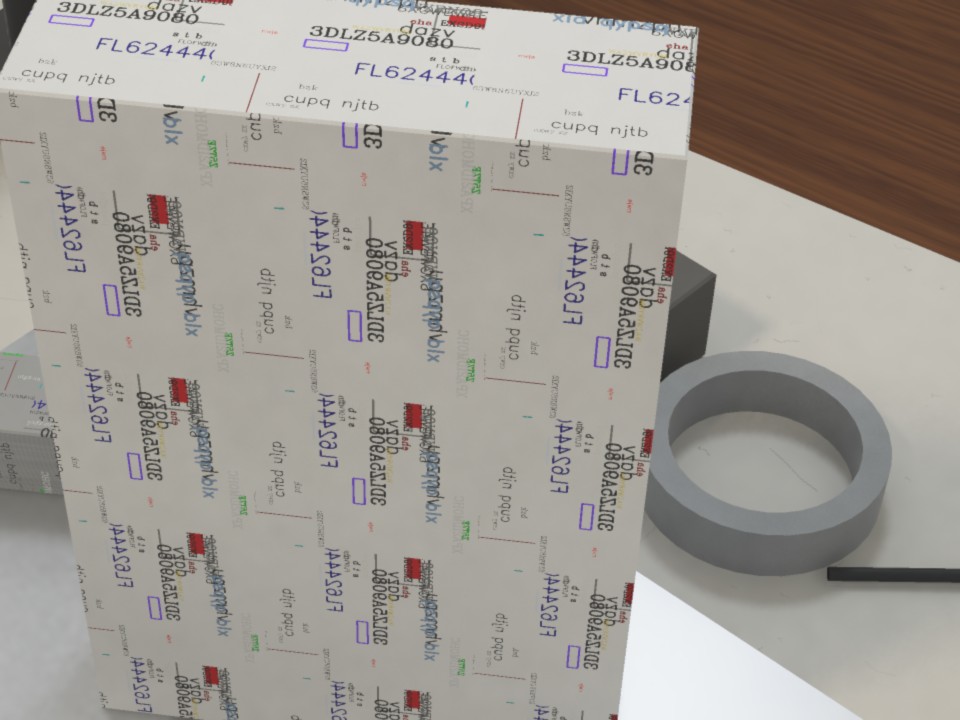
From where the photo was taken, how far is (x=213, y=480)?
2.052 feet

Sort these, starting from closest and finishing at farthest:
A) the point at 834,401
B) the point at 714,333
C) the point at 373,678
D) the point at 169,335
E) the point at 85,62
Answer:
the point at 85,62 → the point at 169,335 → the point at 373,678 → the point at 834,401 → the point at 714,333

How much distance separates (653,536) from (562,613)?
0.141 m

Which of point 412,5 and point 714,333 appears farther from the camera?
point 714,333

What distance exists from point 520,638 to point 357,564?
0.060 metres

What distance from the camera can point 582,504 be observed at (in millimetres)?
612

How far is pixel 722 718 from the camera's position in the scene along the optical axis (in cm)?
72.4

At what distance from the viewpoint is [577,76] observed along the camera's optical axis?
21.17 inches

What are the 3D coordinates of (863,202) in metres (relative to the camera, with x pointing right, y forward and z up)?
(0.359, 1.893, 0.147)

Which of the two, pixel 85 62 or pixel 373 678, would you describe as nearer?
pixel 85 62

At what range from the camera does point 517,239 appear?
541 mm

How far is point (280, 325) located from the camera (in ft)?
1.885

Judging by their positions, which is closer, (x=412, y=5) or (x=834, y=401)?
(x=412, y=5)

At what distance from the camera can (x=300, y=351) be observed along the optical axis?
58.1cm

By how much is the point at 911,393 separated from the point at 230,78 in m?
0.405

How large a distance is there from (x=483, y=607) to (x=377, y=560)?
0.127 feet

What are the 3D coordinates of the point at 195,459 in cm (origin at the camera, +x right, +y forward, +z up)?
(-8.7, 61.9, -3.0)

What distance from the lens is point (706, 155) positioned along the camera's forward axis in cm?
193.7

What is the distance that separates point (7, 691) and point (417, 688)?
0.152 m

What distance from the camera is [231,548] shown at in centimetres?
64.7

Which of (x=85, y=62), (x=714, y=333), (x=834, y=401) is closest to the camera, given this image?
(x=85, y=62)

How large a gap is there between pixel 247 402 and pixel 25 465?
0.212 meters

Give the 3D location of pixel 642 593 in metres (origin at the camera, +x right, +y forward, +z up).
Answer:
(0.061, 0.763, -0.088)
